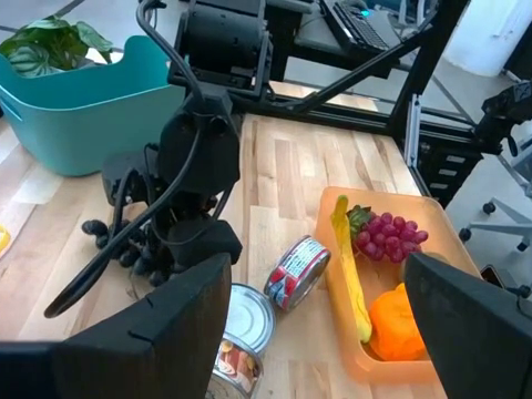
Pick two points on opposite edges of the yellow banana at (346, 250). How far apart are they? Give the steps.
True size ≈ 17.3 cm
Edge pixels: (337, 199), (365, 343)
Size in the image = √((365 − 337)² + (343 − 199)²) = 147 px
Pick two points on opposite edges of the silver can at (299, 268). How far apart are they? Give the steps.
True size ≈ 7.9 cm
Edge pixels: (274, 300), (319, 243)
Size in the image = √((319 − 274)² + (300 − 243)²) = 73 px
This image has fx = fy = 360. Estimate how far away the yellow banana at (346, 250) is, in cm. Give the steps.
Distance from the camera = focal length × true size ÷ size in the image = 360 × 17.3 ÷ 147 = 42.4 cm
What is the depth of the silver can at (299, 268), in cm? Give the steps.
Distance from the camera = focal length × true size ÷ size in the image = 360 × 7.9 ÷ 73 = 39.0 cm
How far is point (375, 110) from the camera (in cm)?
86.7
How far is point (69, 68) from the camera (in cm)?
60.3
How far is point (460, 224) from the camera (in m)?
2.113
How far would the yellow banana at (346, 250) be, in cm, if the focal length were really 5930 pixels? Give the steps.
Distance from the camera = focal length × true size ÷ size in the image = 5930 × 17.3 ÷ 147 = 697.9 cm
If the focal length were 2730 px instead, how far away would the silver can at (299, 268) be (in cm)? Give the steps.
Distance from the camera = focal length × true size ÷ size in the image = 2730 × 7.9 ÷ 73 = 295.4 cm
